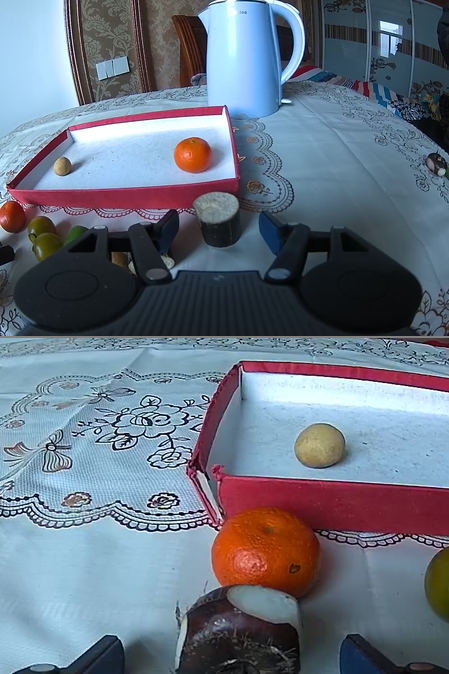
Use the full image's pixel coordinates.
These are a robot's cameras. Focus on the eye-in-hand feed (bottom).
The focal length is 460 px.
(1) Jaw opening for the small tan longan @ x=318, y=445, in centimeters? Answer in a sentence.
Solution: Side to side, the width of the small tan longan @ x=318, y=445 is about 3.2 cm.
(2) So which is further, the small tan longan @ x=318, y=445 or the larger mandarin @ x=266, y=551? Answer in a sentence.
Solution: Between the small tan longan @ x=318, y=445 and the larger mandarin @ x=266, y=551, the more distant from the lens is the small tan longan.
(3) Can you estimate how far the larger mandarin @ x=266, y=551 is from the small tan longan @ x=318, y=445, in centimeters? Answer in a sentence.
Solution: Taking depth into account, the small tan longan @ x=318, y=445 and the larger mandarin @ x=266, y=551 are 11.9 cm apart.
